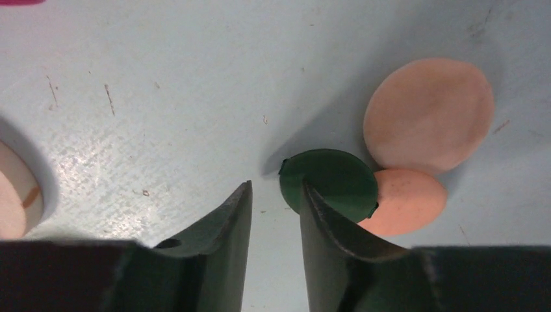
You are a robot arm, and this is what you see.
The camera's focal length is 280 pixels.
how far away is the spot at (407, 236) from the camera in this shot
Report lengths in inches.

6.9 inches

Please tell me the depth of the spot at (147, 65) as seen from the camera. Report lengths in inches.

5.2 inches

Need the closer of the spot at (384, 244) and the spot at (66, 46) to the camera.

the spot at (384, 244)

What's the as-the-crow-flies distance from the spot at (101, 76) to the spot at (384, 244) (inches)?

5.6 inches

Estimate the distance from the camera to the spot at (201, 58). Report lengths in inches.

5.1 inches

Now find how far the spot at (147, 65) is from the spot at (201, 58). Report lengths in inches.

1.1 inches

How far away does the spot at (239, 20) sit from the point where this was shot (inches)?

4.8 inches

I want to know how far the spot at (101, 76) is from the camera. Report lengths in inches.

5.3 inches

